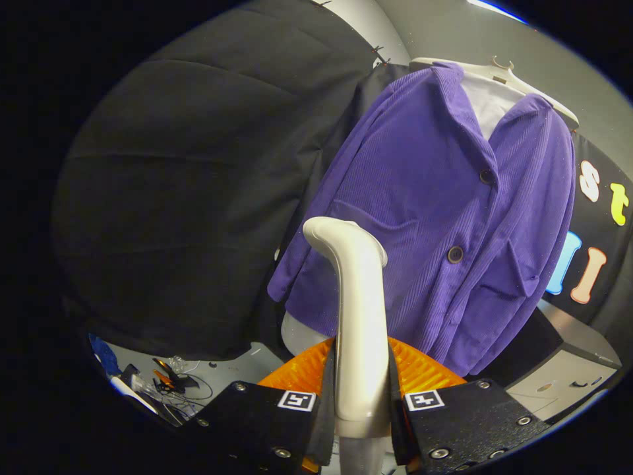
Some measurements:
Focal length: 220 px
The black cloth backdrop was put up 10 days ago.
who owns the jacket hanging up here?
I can't tell who owns it from the photo.
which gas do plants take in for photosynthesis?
Carbon dioxide
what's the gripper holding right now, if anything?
It's holding a cream plastic tool with a long handle and a wider head.
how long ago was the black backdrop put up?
It was put up 10 days ago.
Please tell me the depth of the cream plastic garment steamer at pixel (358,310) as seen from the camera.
That's 12.0 cm.
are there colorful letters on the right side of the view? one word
Yes
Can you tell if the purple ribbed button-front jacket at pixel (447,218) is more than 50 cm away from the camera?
No
